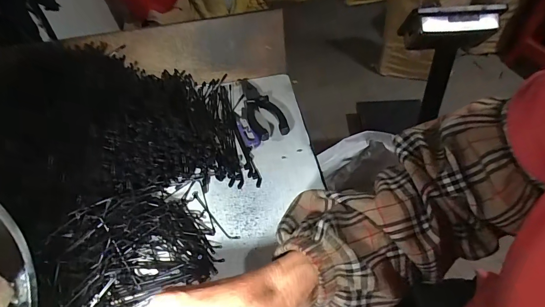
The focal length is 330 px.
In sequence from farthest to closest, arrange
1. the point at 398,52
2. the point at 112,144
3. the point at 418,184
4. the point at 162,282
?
the point at 398,52 > the point at 112,144 > the point at 162,282 > the point at 418,184

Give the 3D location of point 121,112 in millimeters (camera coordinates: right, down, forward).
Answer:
(-192, -51, 423)

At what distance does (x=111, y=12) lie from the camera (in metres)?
1.49

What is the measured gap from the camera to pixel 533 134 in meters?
0.22

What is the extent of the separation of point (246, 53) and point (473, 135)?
1.328ft

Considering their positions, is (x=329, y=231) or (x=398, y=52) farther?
(x=398, y=52)

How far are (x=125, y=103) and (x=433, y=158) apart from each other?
37.1cm

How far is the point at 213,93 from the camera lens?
0.57 meters

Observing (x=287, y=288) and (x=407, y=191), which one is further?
(x=407, y=191)

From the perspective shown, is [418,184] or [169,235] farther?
[169,235]

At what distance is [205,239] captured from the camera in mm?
347

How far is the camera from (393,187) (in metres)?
0.29

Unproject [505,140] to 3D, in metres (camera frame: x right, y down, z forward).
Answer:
(0.175, -0.010, 0.251)

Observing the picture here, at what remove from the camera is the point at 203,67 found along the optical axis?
1.898 feet

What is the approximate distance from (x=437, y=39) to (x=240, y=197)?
79.4cm

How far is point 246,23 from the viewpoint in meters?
0.54

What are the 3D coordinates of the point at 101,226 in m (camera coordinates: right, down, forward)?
(-0.158, 0.067, 0.309)

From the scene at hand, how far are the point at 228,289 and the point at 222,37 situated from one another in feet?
1.43

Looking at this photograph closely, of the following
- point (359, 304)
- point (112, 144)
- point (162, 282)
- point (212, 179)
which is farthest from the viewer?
point (212, 179)

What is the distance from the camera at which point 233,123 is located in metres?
0.49

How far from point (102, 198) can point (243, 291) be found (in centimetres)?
21.2

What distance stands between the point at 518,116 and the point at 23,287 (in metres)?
0.34

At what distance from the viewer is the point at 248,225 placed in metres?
0.36
